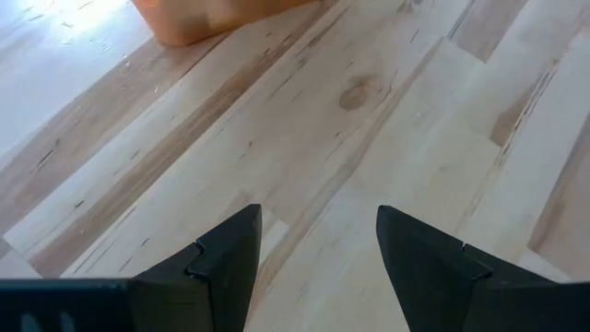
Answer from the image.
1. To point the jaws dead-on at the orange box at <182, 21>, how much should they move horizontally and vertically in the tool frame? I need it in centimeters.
Shift 9.2 cm left and 8.2 cm up.
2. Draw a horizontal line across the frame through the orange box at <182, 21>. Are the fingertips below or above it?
The fingertips appear below the orange box at <182, 21> in the frame.
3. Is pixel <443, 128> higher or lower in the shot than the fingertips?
Pixel <443, 128> is higher in the shot.
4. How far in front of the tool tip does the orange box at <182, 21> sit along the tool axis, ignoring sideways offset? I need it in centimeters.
It's 13.7 cm.
